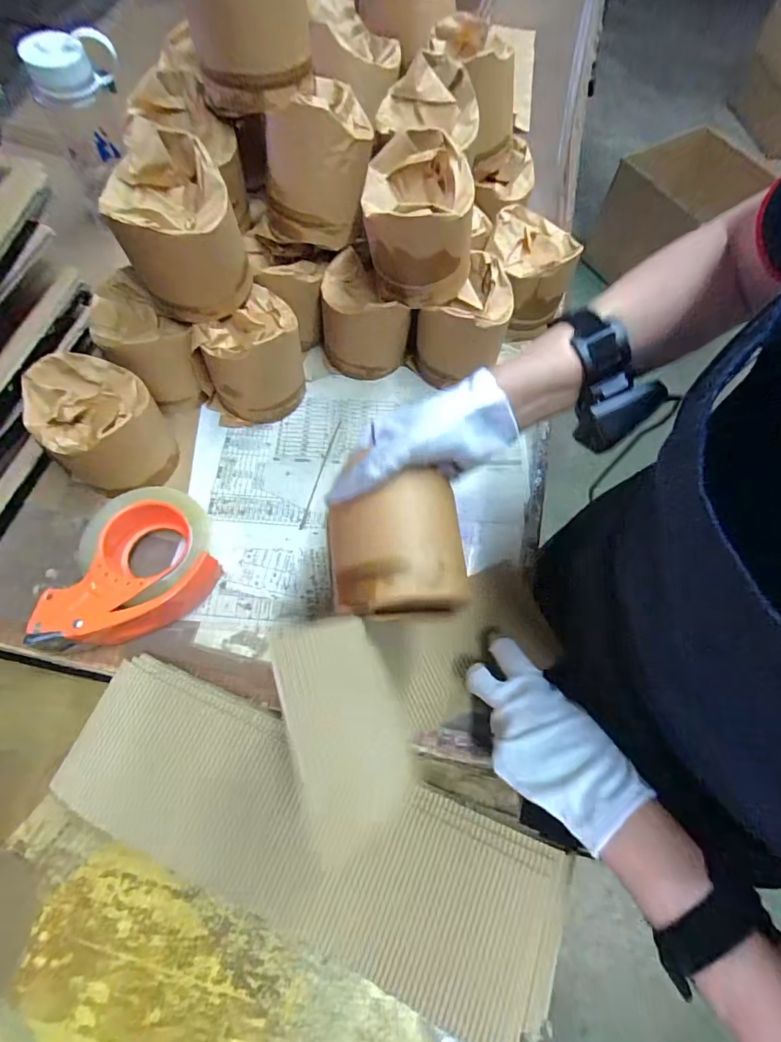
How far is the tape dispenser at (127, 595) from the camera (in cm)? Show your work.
Edge pixels: (171, 489), (61, 649)
Real size ≈ 18.1 cm
Size in the image = √((171 - 61)² + (649 - 489)²) = 194 px
Focal length ≈ 470 px
Depth = focal length · real size / size in the image = 470 · 18.1 / 194 = 43.9 cm
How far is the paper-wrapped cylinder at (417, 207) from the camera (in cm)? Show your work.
Edge pixels: (417, 130), (417, 307)
Real size ≈ 18.0 cm
Size in the image = 307 - 130 = 177 px
Depth = focal length · real size / size in the image = 470 · 18.0 / 177 = 47.8 cm
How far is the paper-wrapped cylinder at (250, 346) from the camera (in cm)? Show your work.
Edge pixels: (252, 286), (299, 404)
Real size ≈ 14.0 cm
Size in the image = √((299 - 252)² + (404 - 286)²) = 127 px
Depth = focal length · real size / size in the image = 470 · 14.0 / 127 = 51.8 cm
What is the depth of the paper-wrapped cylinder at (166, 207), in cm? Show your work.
Edge pixels: (129, 119), (236, 309)
Real size ≈ 20.4 cm
Size in the image = √((236 - 129)² + (309 - 119)²) = 218 px
Depth = focal length · real size / size in the image = 470 · 20.4 / 218 = 44.0 cm
